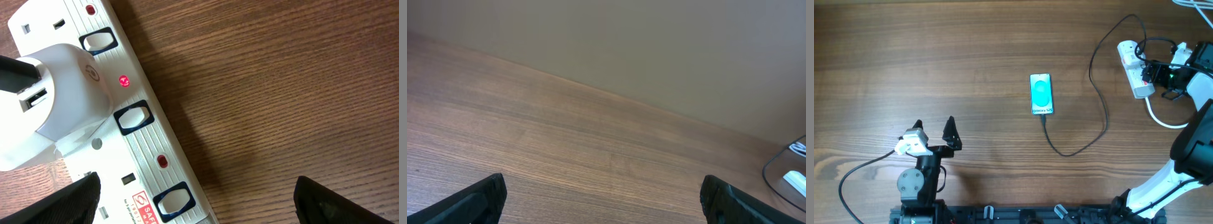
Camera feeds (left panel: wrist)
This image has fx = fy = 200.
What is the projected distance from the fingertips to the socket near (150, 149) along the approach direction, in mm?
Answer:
Something like 25 mm.
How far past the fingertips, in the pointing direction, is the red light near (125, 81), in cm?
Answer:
Still 4.7 cm.
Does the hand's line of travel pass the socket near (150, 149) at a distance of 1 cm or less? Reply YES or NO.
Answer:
NO
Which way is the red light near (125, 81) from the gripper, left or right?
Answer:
It's left for the red light near (125, 81).
